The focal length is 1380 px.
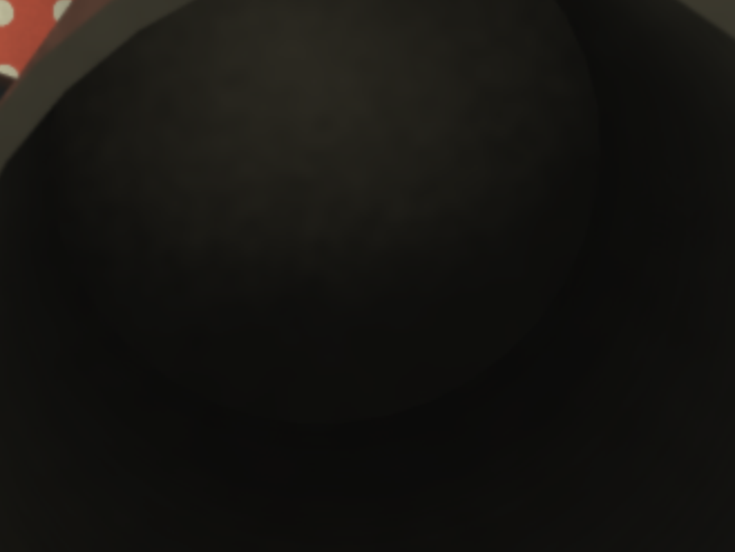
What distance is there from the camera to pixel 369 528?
0.192 m

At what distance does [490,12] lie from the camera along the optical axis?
0.208 metres

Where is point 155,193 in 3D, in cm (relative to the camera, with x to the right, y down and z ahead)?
(-3.2, -1.3, 21.1)

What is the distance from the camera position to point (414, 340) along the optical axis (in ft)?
0.732

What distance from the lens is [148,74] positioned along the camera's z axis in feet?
0.674

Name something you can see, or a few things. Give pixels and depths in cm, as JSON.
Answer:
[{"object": "mug", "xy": [360, 349], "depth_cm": 22.3}]

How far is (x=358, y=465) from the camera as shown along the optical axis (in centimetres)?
21.1

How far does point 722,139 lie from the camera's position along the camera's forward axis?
0.504 ft

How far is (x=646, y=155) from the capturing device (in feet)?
0.628

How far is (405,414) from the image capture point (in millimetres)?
225

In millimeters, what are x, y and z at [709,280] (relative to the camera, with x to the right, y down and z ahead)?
(42, 1, 170)
